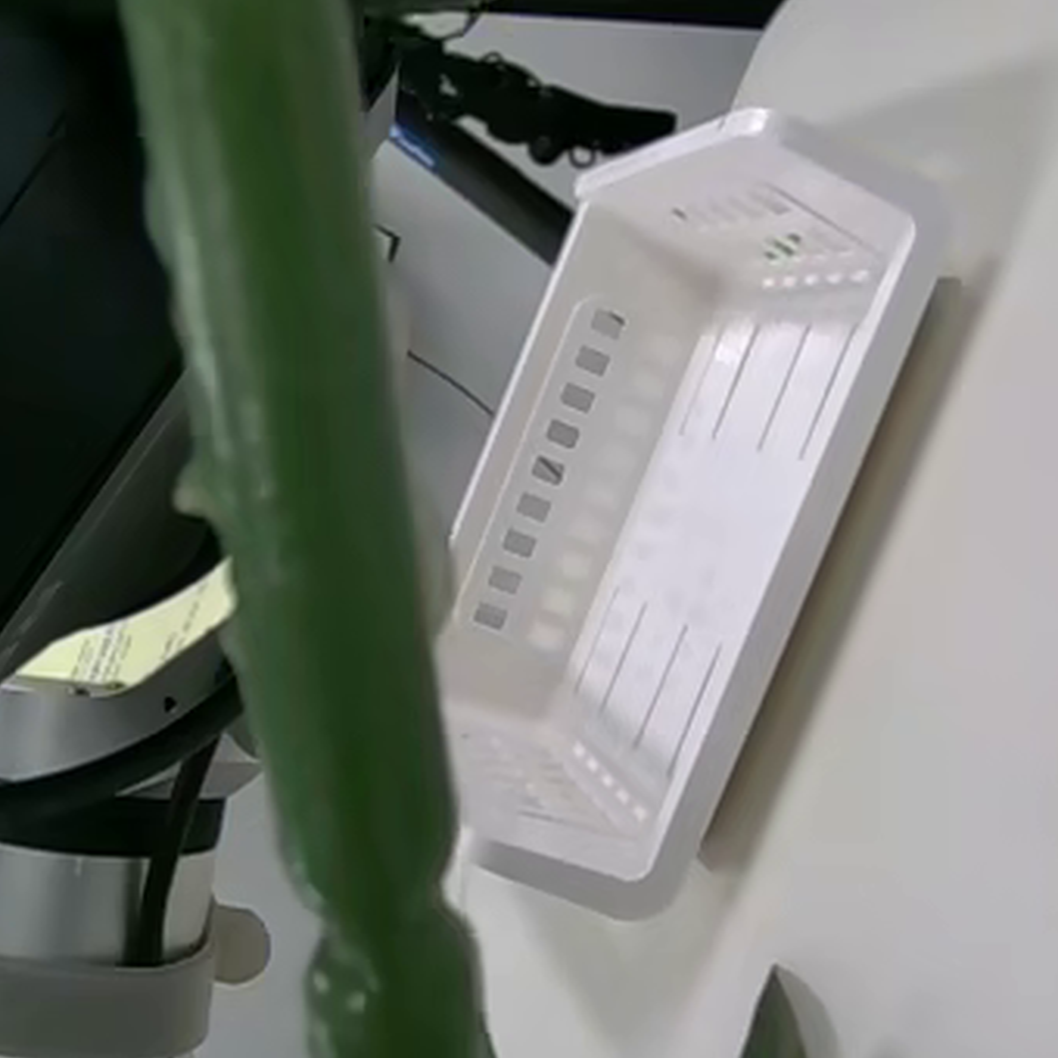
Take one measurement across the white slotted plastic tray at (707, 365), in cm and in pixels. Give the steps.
Physical size ≈ 35.9 cm
Edge pixels: (493, 870), (803, 126)
Size in the image = √((803 − 493)² + (870 − 126)²) = 806 px
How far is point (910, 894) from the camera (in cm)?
45.3
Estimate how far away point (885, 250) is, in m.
0.581
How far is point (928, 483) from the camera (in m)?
0.531
